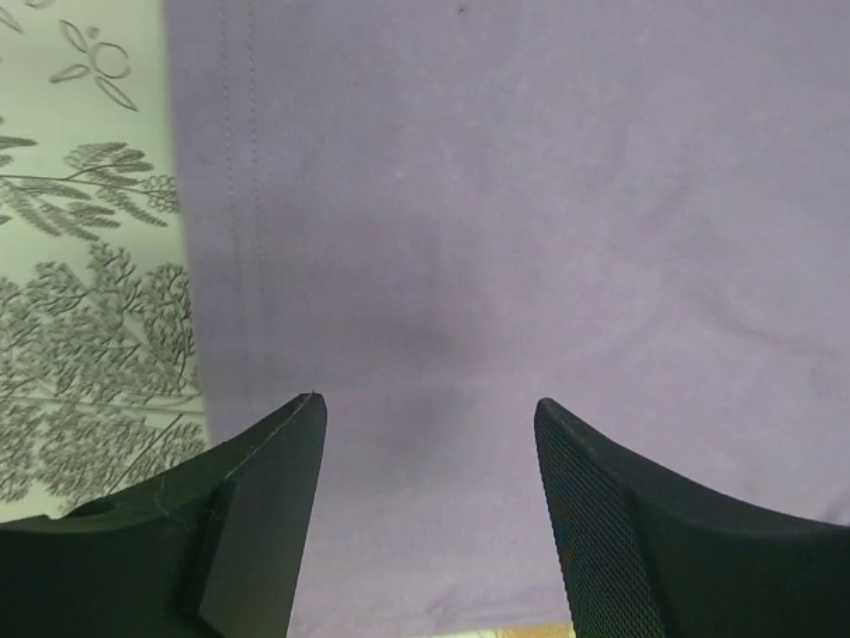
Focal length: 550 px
- How far ahead of your fingertips is the cloth at (467, 210), counting only the way the gripper faces?
A: 49 mm
B: 27 mm
- A
- Lateral offset, tool tip to the cloth at (467, 210)?
- right by 12 mm
